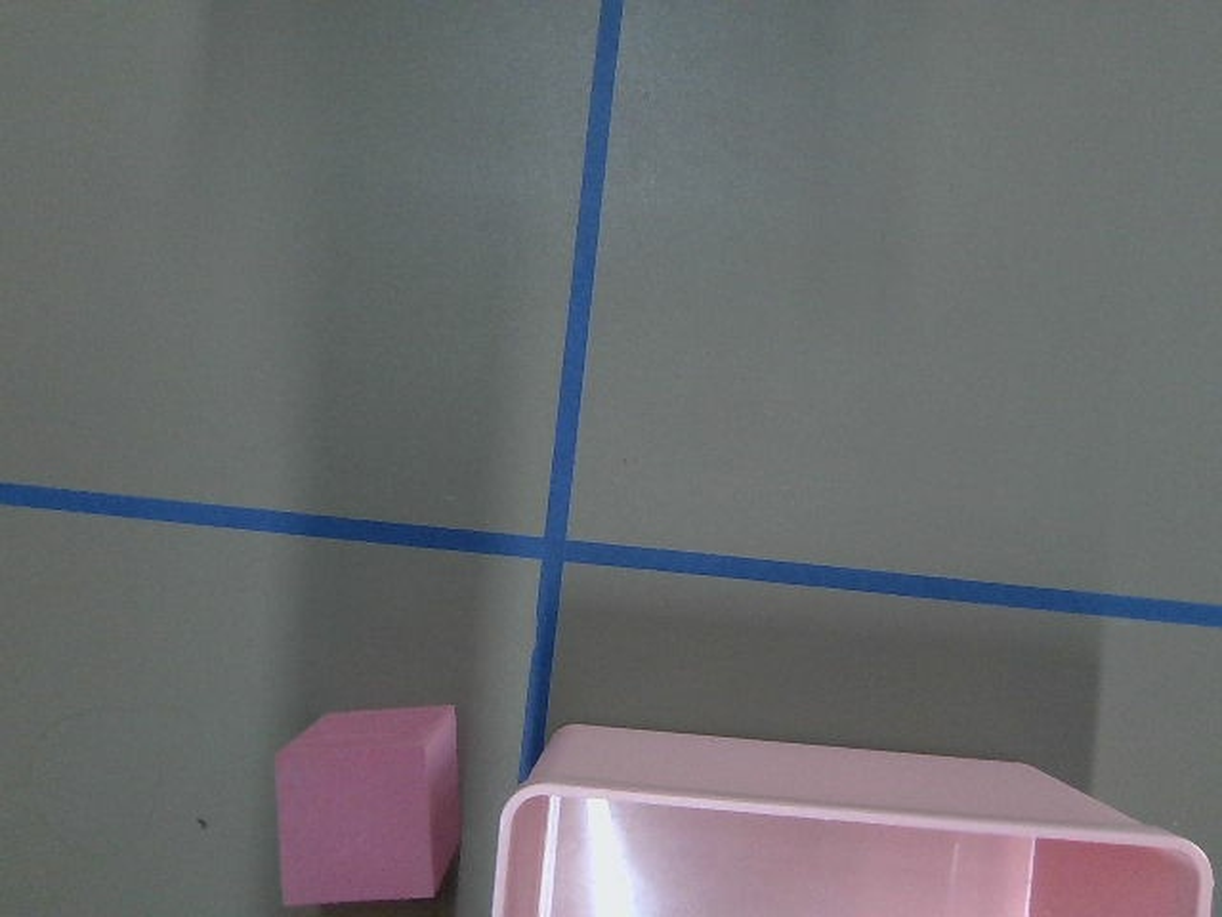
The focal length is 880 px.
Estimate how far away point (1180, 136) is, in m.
0.406
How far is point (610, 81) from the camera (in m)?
0.406
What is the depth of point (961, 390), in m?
0.406
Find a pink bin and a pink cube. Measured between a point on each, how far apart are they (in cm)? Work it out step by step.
Pink bin: at (634, 822), depth ≈ 40.6 cm
Pink cube: at (367, 782), depth ≈ 34.5 cm
Offset across the image ≈ 11.4 cm
Depth offset = 40.6 - 34.5 = 6.1 cm
Distance = sqrt(offset across the image^2 + depth offset^2) = sqrt(11.4^2 + 6.1^2) = 12.9 cm
